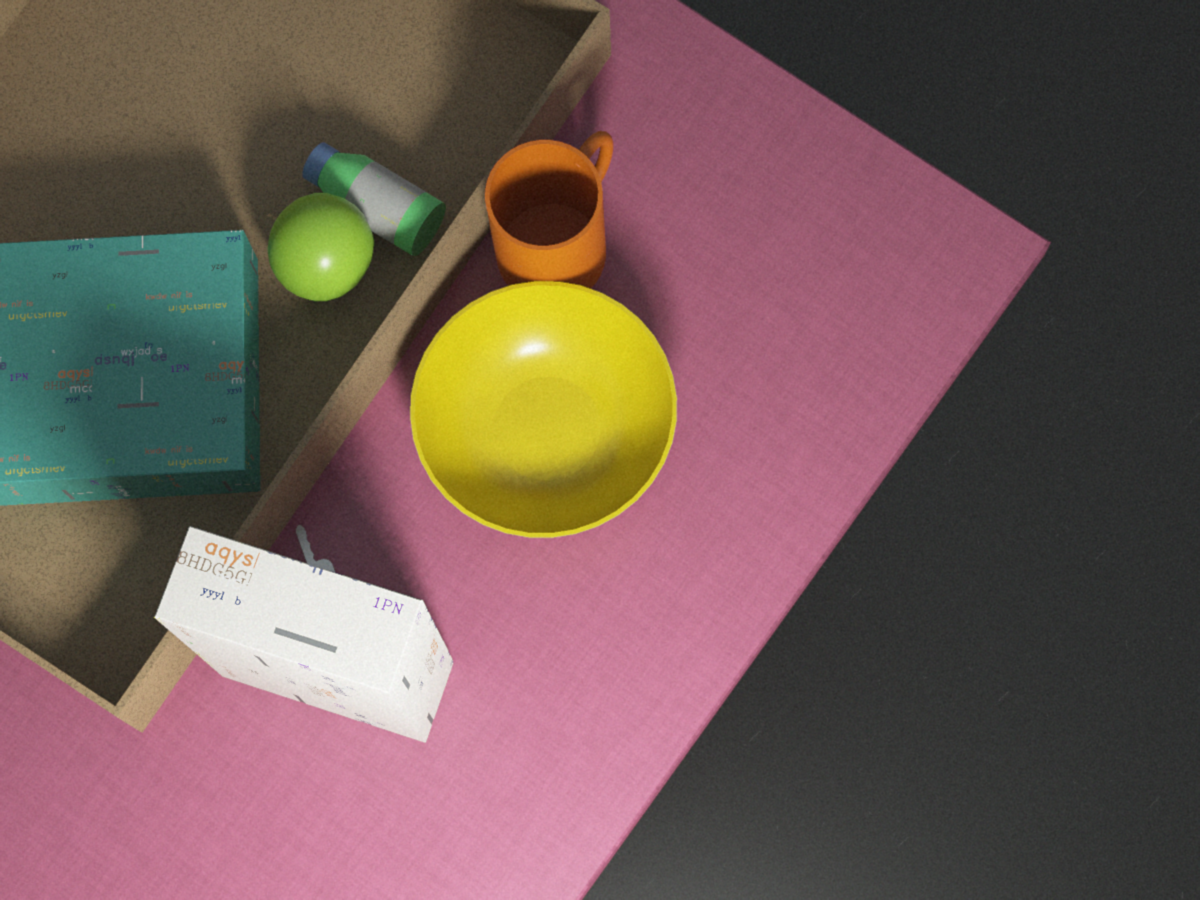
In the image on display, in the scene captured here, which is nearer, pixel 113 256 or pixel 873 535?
pixel 113 256

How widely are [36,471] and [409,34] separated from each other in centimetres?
43.1

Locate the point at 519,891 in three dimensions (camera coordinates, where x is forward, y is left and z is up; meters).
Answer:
(1.490, 0.054, -0.297)

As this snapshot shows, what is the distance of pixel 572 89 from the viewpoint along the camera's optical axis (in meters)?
1.605

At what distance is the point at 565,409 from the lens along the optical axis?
5.161 feet

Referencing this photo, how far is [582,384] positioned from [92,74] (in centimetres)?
44.0

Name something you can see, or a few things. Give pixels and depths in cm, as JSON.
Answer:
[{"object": "bottle", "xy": [378, 196], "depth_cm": 157.3}, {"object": "mug", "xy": [550, 211], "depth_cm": 161.3}]

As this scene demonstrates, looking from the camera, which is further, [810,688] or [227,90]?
[810,688]

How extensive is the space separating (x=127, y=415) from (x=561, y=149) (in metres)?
0.349

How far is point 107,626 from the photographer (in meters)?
1.540

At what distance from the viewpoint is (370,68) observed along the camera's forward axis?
5.402ft

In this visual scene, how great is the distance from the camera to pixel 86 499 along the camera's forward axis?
155.9cm

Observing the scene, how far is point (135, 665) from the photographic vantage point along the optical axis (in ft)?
5.029

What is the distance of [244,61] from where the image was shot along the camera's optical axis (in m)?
1.650

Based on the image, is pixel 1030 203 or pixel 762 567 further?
pixel 1030 203

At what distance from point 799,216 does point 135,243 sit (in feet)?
1.560

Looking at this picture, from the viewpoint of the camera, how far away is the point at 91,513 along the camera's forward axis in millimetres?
1562

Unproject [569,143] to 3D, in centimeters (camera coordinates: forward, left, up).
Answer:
(163.1, 2.2, 22.6)
